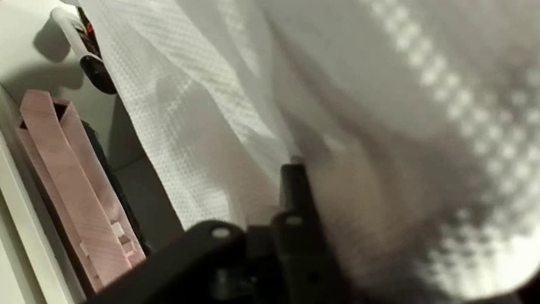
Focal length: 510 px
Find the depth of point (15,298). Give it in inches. Its depth is about 16.9 inches.
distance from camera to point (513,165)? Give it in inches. Around 4.0 inches.
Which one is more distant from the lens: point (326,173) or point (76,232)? My answer is point (76,232).
